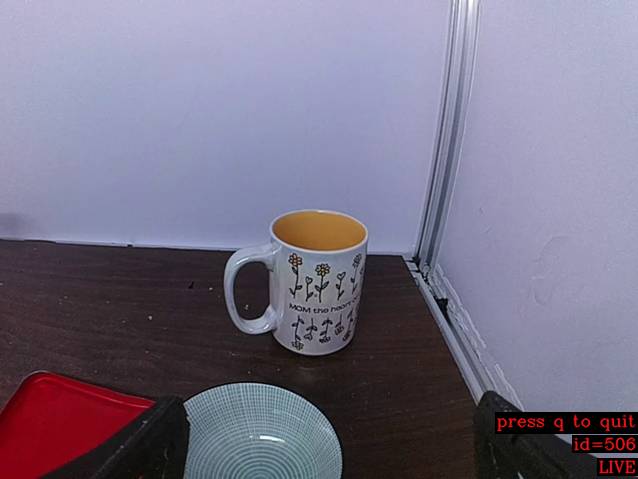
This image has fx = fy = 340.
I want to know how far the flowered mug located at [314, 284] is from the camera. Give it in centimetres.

27.9

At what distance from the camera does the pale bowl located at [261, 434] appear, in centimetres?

20.4

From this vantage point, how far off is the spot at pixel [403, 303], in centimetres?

41.0

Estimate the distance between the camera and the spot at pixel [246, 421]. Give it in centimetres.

20.4

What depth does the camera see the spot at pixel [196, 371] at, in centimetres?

28.4

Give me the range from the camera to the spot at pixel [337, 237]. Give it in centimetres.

33.2

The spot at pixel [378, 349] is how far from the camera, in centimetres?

33.4

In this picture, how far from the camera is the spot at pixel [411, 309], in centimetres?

40.1

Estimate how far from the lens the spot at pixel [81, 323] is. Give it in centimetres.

31.0

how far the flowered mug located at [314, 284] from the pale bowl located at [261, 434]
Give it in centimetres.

12.7

